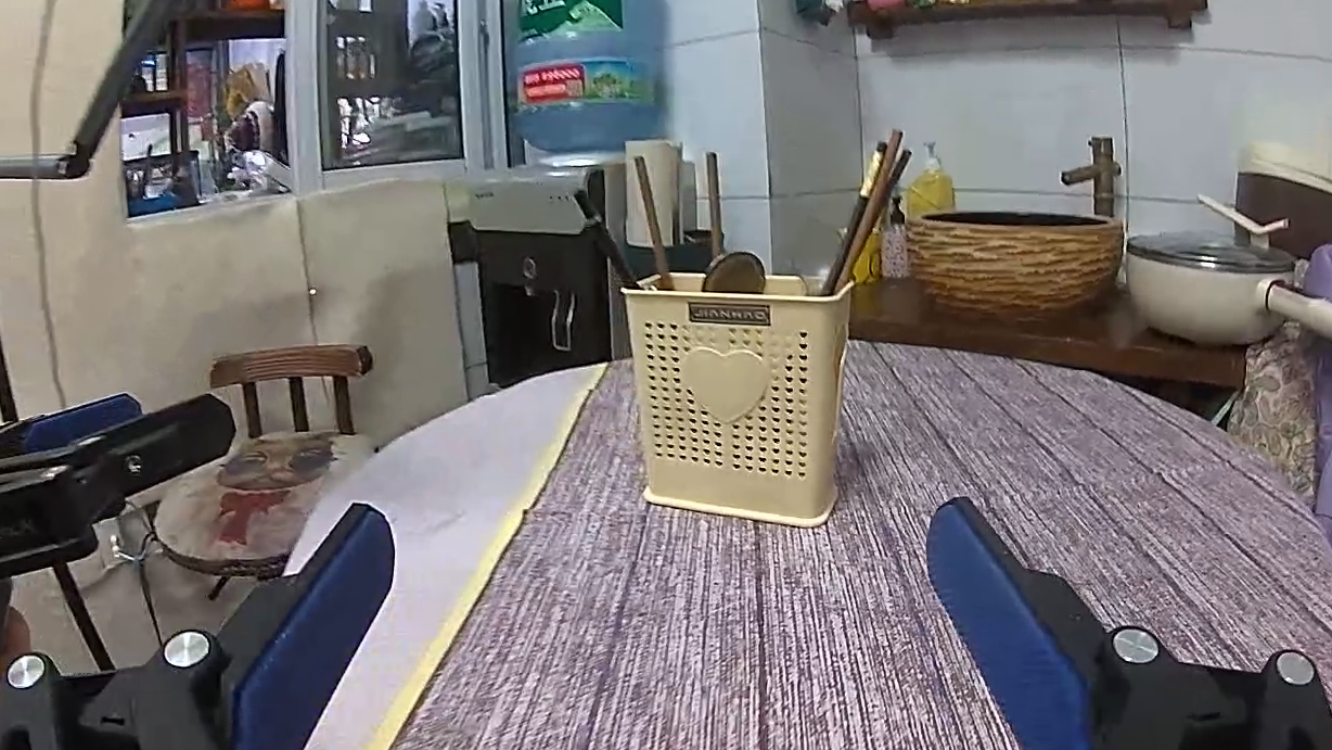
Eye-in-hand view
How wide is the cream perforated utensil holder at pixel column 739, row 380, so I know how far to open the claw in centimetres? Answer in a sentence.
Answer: The width of the cream perforated utensil holder at pixel column 739, row 380 is 13.2 cm.
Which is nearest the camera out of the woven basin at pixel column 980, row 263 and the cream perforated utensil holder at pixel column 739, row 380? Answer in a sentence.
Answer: Looking at the woven basin at pixel column 980, row 263 and the cream perforated utensil holder at pixel column 739, row 380, the camera sits closer to the cream perforated utensil holder.
